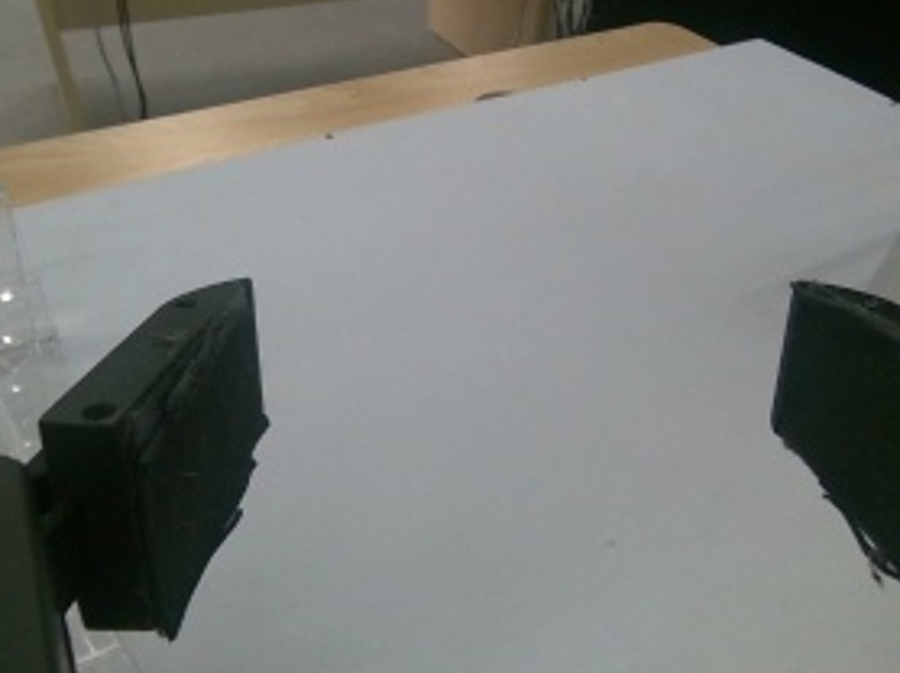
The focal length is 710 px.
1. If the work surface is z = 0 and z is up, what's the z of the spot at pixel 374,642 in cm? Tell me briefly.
Measured up from the work surface, the spot at pixel 374,642 is at 0.0cm.
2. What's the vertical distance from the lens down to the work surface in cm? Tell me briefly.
The lens's height over the work surface is 21.0cm.
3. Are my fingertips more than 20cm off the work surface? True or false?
False
